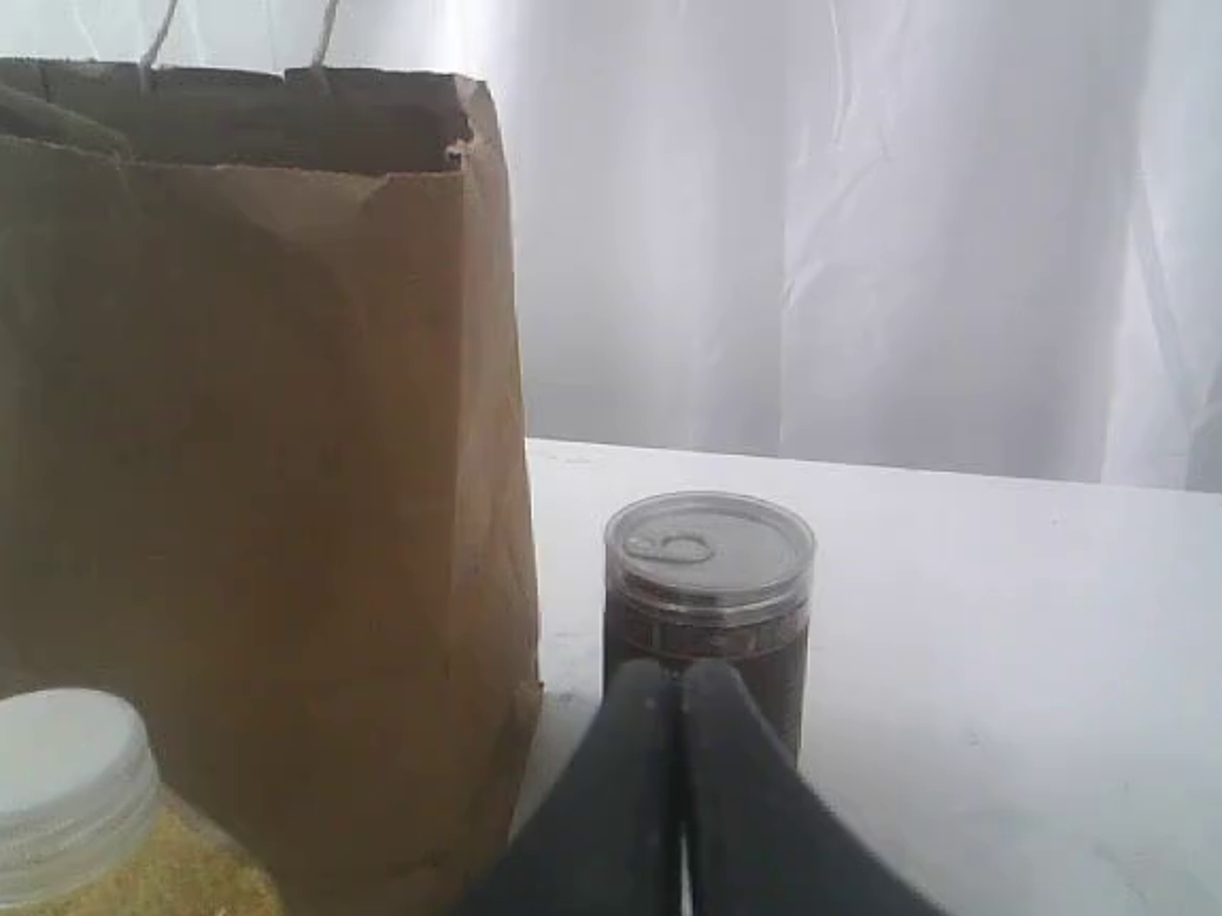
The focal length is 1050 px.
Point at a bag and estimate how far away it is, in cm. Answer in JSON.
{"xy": [236, 470], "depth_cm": 26.5}
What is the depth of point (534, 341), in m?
0.855
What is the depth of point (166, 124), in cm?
39.5
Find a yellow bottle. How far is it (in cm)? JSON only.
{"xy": [96, 872], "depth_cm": 19.4}
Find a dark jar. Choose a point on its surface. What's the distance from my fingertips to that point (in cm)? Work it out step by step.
Where the fingertips would meet: pixel (669, 759), depth ≈ 12.0 cm
Dark jar: pixel (706, 606), depth ≈ 34.3 cm
Ahead = object depth - fingertip depth = 34.3 - 12.0 = 22.3 cm
Right of the fingertips ≈ 1.5 cm
Down from the fingertips ≈ 1.3 cm
Straight-line distance = sqrt(ahead^2 + right^2 + down^2) = sqrt(22.3^2 + 1.5^2 + 1.3^2) = 22.4 cm
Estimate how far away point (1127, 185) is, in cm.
73.2
